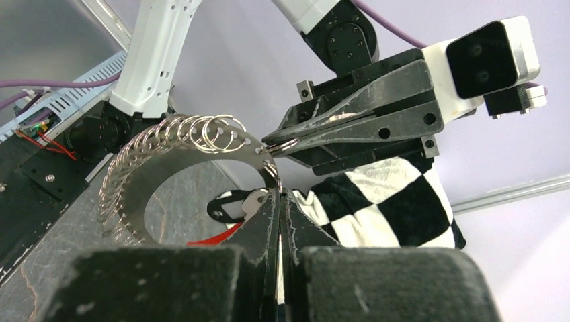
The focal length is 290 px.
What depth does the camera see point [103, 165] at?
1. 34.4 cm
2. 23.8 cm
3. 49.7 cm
3.
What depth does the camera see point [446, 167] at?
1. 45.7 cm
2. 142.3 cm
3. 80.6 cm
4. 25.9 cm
3.
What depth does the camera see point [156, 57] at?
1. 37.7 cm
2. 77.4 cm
1.
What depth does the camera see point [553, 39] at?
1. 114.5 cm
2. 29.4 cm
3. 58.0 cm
3.
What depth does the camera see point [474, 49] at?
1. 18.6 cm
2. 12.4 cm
1.
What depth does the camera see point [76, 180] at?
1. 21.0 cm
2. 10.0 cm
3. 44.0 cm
3.
